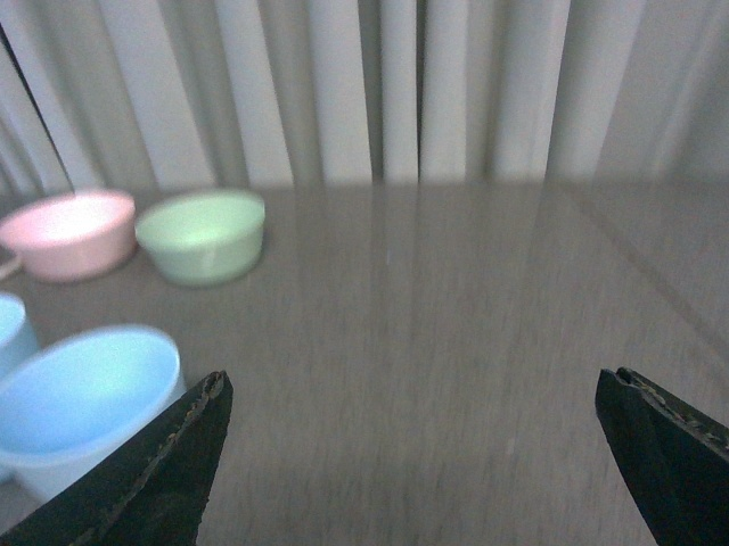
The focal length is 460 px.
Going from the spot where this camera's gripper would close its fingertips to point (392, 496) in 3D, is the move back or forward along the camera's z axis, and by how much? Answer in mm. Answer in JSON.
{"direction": "forward", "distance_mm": 136}

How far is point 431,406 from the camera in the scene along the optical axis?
285 millimetres

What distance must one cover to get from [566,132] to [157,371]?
572 millimetres

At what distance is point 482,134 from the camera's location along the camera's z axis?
0.605 meters

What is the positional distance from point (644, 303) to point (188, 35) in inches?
22.40

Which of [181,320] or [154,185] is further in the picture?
[154,185]

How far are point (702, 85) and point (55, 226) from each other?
0.784 m

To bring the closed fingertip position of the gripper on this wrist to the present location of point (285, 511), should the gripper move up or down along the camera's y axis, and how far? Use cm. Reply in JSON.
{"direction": "down", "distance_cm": 9.7}

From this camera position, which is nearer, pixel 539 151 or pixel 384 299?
pixel 384 299

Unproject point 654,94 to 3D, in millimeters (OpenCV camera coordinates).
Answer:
(369, -234, 572)

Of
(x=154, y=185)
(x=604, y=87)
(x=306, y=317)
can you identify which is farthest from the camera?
(x=154, y=185)

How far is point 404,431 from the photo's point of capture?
0.887 feet

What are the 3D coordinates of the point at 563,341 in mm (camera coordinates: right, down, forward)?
(146, 47, 333)

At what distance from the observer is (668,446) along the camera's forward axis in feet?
0.260

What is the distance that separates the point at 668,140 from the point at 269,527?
0.677 metres

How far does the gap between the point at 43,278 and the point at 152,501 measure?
0.446 meters

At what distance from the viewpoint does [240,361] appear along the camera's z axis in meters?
0.326

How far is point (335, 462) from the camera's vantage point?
25.4 centimetres

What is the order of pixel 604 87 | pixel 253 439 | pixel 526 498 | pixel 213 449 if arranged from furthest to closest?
pixel 604 87, pixel 253 439, pixel 526 498, pixel 213 449

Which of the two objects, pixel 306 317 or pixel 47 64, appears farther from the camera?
pixel 47 64

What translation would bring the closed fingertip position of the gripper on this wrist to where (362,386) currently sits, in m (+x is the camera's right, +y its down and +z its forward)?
(-0.009, 0.049, 0.202)

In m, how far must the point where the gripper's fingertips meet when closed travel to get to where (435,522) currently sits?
0.161

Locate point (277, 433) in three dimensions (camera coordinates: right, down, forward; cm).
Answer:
(-5.3, 9.4, 27.2)

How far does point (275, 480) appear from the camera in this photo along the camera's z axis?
9.71 inches

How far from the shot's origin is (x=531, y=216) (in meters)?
0.520

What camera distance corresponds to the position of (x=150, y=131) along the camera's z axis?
0.581 m

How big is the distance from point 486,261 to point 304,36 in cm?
34.4
